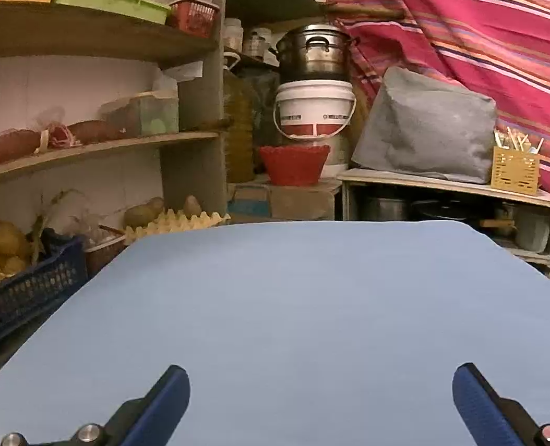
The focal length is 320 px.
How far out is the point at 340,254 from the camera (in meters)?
0.501

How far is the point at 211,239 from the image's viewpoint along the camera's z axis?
0.607 m

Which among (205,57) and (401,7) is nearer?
(205,57)

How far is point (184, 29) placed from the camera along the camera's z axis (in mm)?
764

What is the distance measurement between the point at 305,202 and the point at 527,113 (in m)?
0.966

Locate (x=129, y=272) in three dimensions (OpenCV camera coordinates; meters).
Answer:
(-0.244, 0.073, 0.490)

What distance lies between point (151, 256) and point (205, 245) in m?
0.102

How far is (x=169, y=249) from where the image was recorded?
57.6 cm

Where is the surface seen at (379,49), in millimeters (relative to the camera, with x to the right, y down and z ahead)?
(412, -767, 1194)

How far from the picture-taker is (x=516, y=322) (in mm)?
268

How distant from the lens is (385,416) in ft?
0.616

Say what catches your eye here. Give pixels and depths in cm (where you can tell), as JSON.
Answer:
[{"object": "plain light-blue cloth", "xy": [318, 325], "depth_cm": 31.3}, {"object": "low cabinet", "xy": [454, 190]}, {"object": "white bucket", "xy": [315, 109], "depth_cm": 112.4}]

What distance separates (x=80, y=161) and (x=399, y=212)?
1.015 metres

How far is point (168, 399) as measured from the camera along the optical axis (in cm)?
8.8

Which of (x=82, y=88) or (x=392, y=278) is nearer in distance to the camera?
(x=392, y=278)

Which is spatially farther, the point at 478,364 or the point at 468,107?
the point at 468,107

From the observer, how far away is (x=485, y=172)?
2.790 feet

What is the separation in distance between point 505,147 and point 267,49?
3.355 ft
